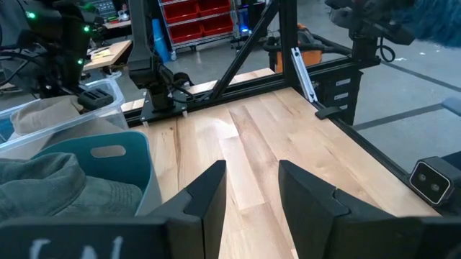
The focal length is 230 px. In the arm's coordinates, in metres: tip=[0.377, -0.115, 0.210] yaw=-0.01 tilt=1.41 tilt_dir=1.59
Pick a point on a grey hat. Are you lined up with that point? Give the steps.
Grey hat: pixel (47, 188)
Where the gripper would land, going straight down: below the image
Gap right in the image ~ -0.211 m
Gap up in the image ~ 0.089 m
Image right, in the arm's axes = (cos(yaw), sin(yaw)) = (cos(-0.01), sin(-0.01)) = (1.000, -0.010)
Image up, in the arm's axes = (-sin(yaw), cos(yaw)) = (0.010, 1.000)
Move = gap right * image right + gap up * image up = -0.211 * (1.000, -0.010) + 0.089 * (0.010, 1.000) = (-0.210, 0.091) m
New position = tip + move = (0.377, -0.115) + (-0.210, 0.091) = (0.167, -0.024) m
Length of the move = sqrt((-0.210)**2 + 0.091**2) = 0.229 m
Lined up (within 0.02 m)? 0.229 >= 0.02, so no
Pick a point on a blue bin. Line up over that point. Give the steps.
Blue bin: pixel (127, 168)
Where the gripper would land, going straight down: below the image
Gap right in the image ~ -0.211 m
Gap up in the image ~ 0.220 m
Image right, in the arm's axes = (cos(yaw), sin(yaw)) = (cos(-0.01), sin(-0.01)) = (1.000, -0.010)
Image up, in the arm's axes = (-sin(yaw), cos(yaw)) = (0.010, 1.000)
Move = gap right * image right + gap up * image up = -0.211 * (1.000, -0.010) + 0.220 * (0.010, 1.000) = (-0.209, 0.222) m
New position = tip + move = (0.377, -0.115) + (-0.209, 0.222) = (0.168, 0.107) m
Length of the move = sqrt((-0.209)**2 + 0.222**2) = 0.305 m
Lined up already (within 0.02 m)? 0.305 >= 0.02, so no
